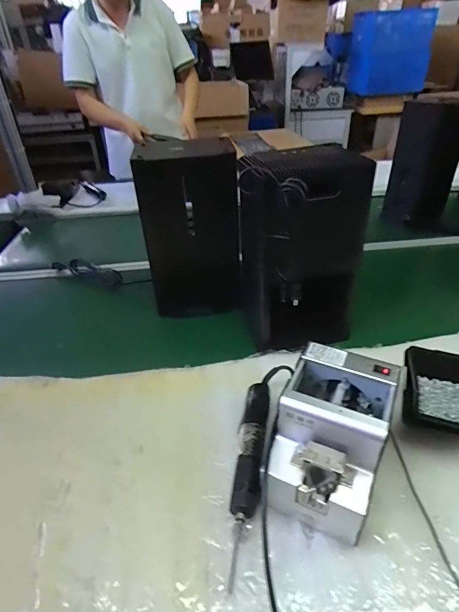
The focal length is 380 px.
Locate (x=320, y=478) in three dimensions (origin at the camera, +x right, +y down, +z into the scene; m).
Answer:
(0.104, 0.199, 0.435)

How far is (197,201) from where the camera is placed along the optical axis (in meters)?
0.752

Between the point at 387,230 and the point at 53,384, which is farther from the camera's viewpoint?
the point at 387,230

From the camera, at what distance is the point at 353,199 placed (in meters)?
0.607

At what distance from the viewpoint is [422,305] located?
4.991ft

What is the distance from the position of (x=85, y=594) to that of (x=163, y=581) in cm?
8.8

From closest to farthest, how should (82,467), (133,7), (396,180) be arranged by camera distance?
(82,467)
(396,180)
(133,7)

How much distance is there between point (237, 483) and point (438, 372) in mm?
365

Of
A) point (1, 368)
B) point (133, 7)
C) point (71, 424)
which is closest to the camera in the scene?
point (71, 424)

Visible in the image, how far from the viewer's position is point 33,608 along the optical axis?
416mm

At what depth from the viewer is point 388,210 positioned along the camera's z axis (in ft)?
4.144

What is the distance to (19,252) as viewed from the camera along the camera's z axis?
48.31 inches

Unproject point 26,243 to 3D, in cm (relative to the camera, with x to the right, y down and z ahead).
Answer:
(-68.1, -21.1, 126.9)

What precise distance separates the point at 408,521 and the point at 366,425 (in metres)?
0.158

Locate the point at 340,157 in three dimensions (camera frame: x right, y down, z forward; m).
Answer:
(0.169, -0.227, 0.579)

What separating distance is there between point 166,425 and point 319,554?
278 mm

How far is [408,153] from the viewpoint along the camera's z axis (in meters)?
1.159

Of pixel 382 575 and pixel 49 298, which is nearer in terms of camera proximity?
pixel 382 575

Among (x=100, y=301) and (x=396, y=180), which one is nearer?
(x=100, y=301)

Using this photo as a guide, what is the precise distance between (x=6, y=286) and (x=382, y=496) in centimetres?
105.1

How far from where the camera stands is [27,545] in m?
0.469

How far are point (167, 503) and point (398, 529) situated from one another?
0.292 m

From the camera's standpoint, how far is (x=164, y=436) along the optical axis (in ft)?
1.924
